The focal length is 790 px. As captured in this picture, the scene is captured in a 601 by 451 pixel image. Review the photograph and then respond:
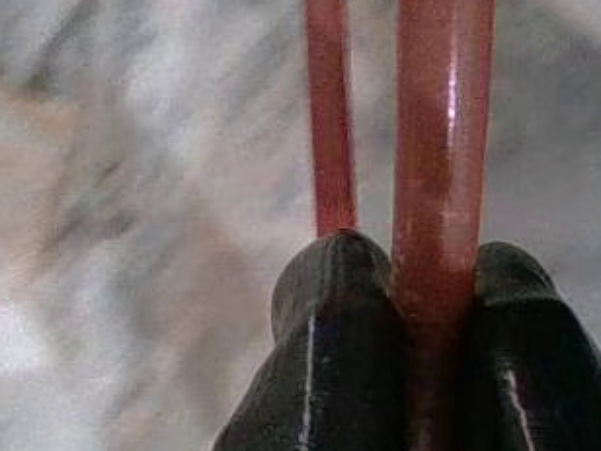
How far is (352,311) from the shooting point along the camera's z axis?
7.5 centimetres

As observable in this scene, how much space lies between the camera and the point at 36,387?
0.776 meters

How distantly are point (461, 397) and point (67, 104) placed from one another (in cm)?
80.3

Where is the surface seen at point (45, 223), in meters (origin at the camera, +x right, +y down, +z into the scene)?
(-0.254, -0.001, 0.808)

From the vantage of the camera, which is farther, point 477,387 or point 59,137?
point 59,137

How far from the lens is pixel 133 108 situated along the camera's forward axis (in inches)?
32.07

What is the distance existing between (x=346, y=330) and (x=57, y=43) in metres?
0.833

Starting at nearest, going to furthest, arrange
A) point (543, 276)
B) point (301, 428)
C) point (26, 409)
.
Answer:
point (301, 428) < point (543, 276) < point (26, 409)

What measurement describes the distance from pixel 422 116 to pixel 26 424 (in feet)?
2.544

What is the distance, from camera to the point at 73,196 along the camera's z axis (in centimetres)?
80.8

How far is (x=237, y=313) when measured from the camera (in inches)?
29.86

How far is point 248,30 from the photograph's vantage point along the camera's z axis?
2.671 ft

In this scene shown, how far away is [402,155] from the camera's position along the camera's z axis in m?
0.076

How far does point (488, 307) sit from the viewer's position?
0.078m

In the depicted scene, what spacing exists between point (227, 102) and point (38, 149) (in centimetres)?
20.0

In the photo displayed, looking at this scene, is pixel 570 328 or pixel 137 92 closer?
pixel 570 328

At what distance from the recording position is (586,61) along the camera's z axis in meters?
0.790

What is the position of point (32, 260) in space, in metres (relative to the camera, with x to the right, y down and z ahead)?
(-0.266, 0.036, 0.803)

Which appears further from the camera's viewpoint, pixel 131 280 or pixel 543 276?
pixel 131 280

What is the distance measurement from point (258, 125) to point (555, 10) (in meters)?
0.323

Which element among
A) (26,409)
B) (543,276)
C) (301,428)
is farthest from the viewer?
(26,409)

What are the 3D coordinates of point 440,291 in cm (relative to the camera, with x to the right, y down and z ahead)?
(1.4, 0.7, 7.8)
